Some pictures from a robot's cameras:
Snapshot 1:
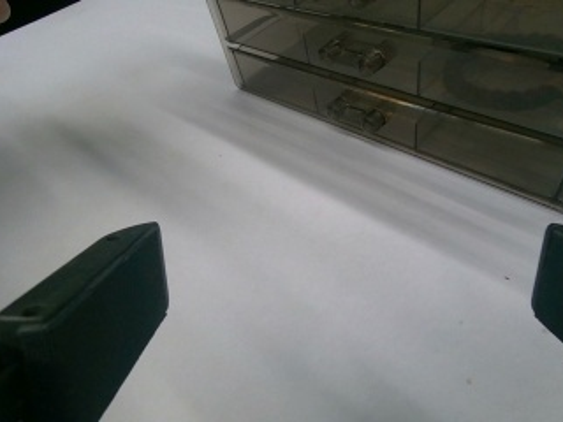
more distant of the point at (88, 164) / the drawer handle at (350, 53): point at (88, 164)
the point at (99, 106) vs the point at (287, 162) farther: point at (99, 106)
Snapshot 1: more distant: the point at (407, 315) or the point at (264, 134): point at (264, 134)
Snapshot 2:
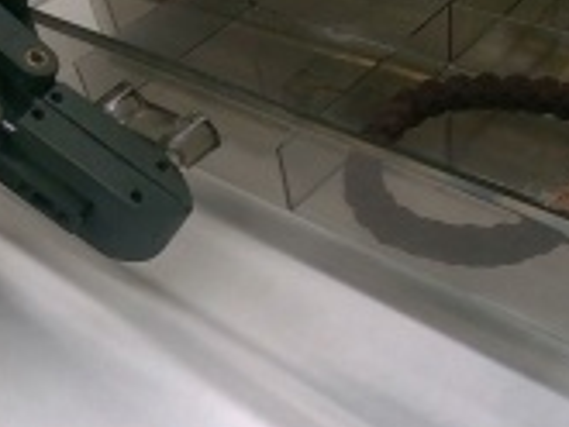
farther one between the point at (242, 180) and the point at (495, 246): point at (242, 180)
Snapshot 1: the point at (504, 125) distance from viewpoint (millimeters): 159
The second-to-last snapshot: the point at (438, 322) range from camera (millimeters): 150
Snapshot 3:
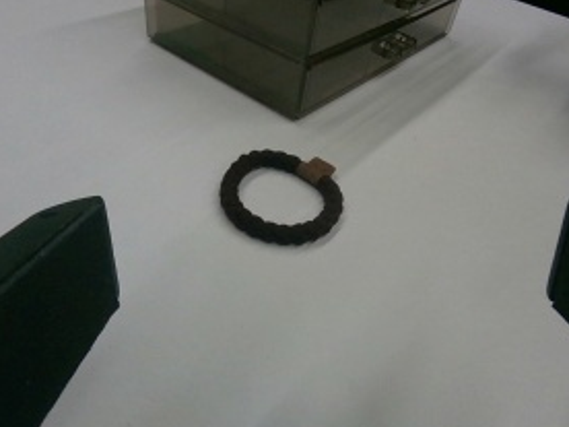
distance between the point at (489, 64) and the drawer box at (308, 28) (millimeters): 231
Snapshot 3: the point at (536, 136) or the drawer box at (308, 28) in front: drawer box at (308, 28)
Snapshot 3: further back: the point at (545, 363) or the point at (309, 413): point at (545, 363)
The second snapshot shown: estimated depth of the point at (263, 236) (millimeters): 224
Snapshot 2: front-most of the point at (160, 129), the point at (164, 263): point at (160, 129)
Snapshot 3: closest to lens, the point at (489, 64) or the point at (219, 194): point at (219, 194)
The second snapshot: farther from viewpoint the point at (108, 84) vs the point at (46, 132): point at (108, 84)
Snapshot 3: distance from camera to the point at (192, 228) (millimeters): 197
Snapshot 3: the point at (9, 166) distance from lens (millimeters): 210
